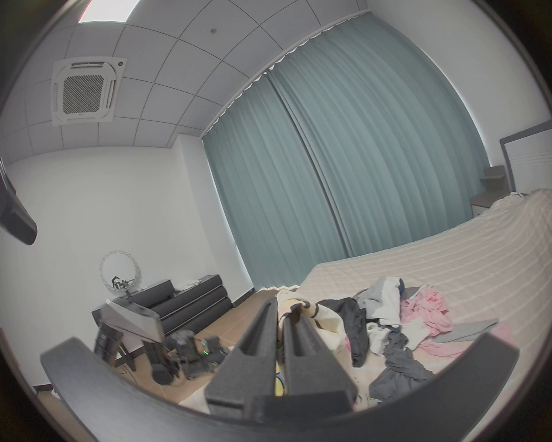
[INFO] the surface at [381, 263] depth from viewpoint: 0.8 m
[INFO] the surface at [345, 224]-the surface at [229, 249] closer to camera: The surface at [345, 224]
[INFO] depth reading for the surface at [154, 127]: 1.6 m
